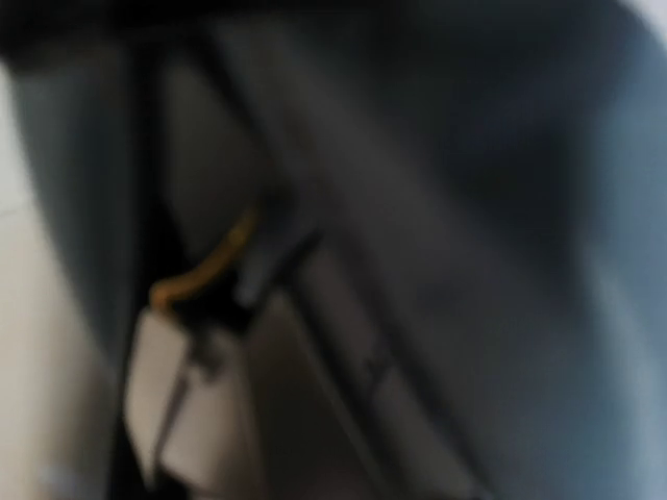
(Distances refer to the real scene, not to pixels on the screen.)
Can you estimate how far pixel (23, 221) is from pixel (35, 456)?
The distance is about 0.040m.
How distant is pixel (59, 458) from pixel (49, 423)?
Somewhere around 0.007m.
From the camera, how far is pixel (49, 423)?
0.079m or so.
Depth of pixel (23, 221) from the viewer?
Maybe 0.071m.
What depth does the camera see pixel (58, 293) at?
That's 0.076m.
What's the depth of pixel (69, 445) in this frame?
Its depth is about 0.082m.
